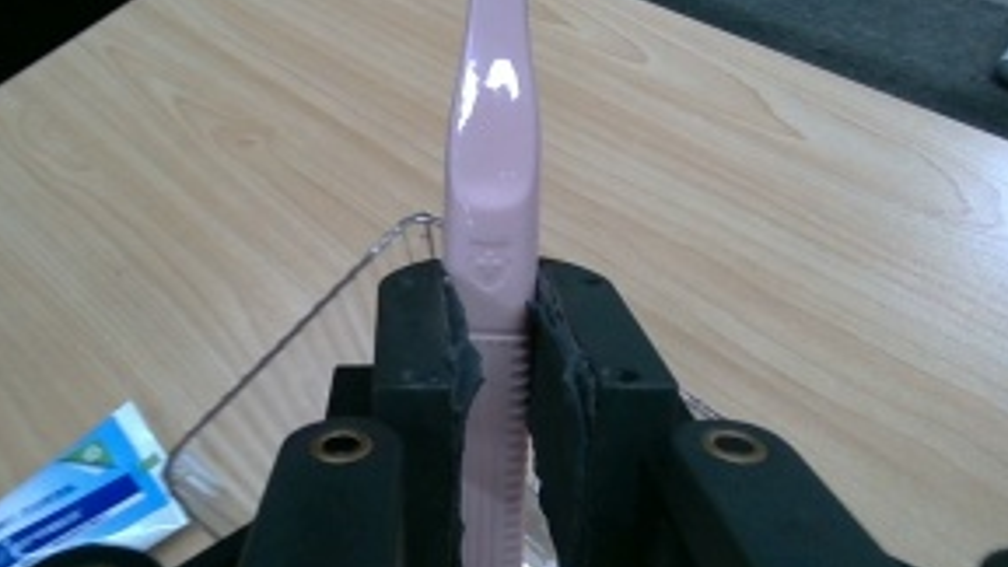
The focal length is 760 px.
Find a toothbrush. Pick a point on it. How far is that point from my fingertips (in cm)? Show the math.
Where the fingertips would meet: at (482, 323), depth ~ 11.2 cm
Toothbrush: at (470, 176), depth ~ 9.3 cm
Ahead = object depth - fingertip depth = 9.3 - 11.2 = -1.9 cm
Right of the fingertips ~ -0.3 cm
Down from the fingertips ~ -1.9 cm
Distance = sqrt(ahead**2 + right**2 + down**2) = sqrt((-1.9)**2 + (-0.3)**2 + (-1.9)**2) = 2.7 cm
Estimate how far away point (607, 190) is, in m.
0.34
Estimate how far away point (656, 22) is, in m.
0.39
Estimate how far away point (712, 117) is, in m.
0.35
